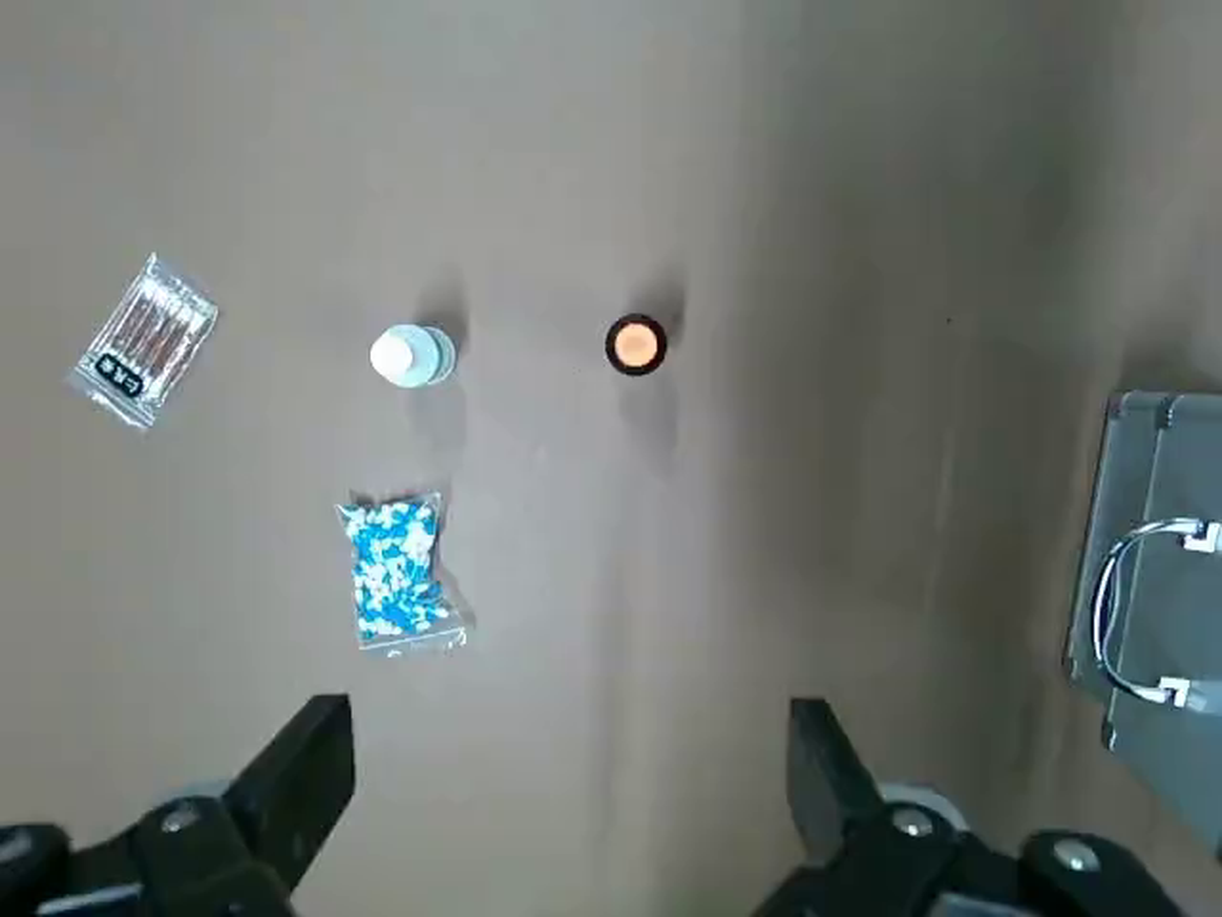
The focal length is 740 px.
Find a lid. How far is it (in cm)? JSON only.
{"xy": [1146, 595], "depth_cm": 47.5}
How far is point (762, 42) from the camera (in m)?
0.56
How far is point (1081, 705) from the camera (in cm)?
64.2
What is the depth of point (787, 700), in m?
0.65
